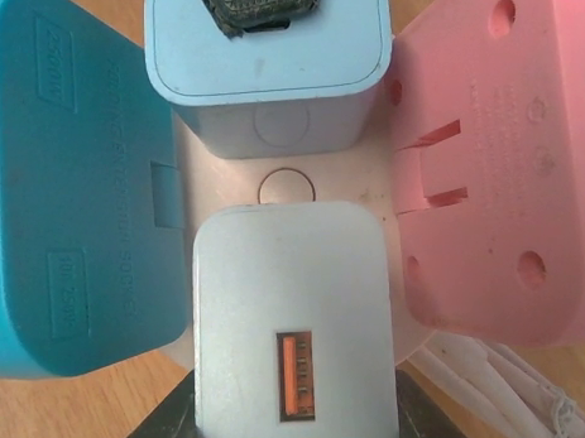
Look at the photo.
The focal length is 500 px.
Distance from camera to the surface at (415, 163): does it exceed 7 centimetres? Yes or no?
Yes
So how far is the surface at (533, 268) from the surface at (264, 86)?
5.3 centimetres
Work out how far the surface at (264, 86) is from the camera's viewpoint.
8.8 centimetres
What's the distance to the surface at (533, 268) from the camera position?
7.6 centimetres
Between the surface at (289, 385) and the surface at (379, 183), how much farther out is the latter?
4.2 centimetres
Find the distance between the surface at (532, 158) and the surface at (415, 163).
3.7 centimetres
